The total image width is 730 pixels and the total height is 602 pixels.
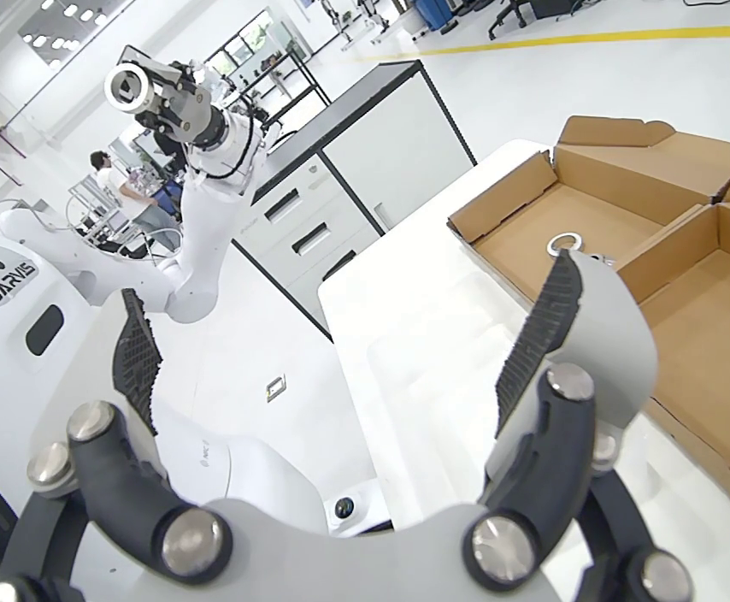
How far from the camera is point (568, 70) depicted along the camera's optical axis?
8.359 ft

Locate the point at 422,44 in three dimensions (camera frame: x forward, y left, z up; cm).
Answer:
(472.0, -65.8, 309.1)

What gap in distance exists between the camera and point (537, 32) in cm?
322.3

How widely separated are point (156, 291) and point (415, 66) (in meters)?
0.848

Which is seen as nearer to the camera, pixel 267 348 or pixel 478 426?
pixel 478 426

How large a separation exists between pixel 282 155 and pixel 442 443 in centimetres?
96.2

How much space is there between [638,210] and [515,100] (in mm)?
2533

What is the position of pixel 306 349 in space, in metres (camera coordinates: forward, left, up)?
(2.165, 0.329, -0.254)

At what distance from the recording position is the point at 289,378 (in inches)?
81.19

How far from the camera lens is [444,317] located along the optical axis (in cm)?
68.1

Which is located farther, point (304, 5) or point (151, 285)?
point (304, 5)

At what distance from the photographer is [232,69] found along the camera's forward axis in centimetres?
535.3

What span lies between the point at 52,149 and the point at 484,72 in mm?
5743

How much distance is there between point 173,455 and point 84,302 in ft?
0.649

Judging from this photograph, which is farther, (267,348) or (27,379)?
(267,348)

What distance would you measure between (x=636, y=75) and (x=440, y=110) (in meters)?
1.717

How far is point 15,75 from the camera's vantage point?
501.1 cm

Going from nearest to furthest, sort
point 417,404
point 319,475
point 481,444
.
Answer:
point 481,444
point 417,404
point 319,475

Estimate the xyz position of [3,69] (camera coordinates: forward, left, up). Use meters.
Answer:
(4.952, 4.873, 3.075)

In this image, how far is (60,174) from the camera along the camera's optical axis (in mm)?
5504

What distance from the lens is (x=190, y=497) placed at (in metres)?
0.453

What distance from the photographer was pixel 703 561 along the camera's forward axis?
324mm

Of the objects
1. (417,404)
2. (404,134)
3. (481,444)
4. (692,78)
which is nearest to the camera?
(481,444)
